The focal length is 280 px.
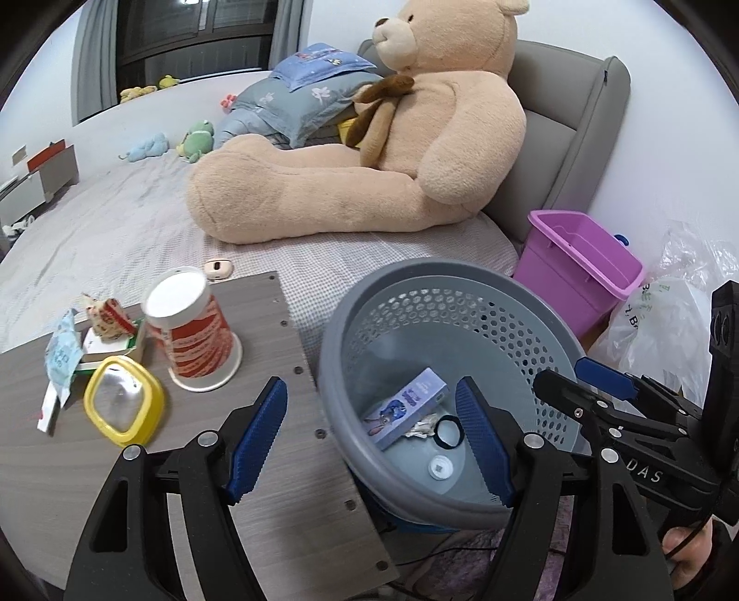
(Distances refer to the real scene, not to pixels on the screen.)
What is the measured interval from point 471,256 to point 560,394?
49.9 centimetres

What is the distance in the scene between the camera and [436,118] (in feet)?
1.57

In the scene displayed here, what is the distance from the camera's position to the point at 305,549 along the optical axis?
0.13m

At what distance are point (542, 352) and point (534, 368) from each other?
0.02 meters

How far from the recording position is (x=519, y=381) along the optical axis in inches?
12.53

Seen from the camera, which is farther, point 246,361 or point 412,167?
point 412,167

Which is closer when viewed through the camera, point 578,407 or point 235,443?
point 235,443

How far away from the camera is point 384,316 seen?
1.019 ft

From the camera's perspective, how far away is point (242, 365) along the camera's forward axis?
22.0 centimetres

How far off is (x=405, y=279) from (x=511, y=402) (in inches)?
8.20

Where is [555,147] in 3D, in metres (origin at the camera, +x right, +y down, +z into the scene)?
(0.455, -0.415, 0.502)

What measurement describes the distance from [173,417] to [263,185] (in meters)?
0.41

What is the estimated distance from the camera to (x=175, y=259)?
1.502ft

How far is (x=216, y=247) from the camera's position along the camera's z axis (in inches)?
19.47

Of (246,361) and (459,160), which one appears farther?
(459,160)

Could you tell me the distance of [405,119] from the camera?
529mm

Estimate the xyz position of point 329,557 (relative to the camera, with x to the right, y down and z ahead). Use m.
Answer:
(-0.026, 0.152, 0.129)

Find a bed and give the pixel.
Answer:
(116, 213)
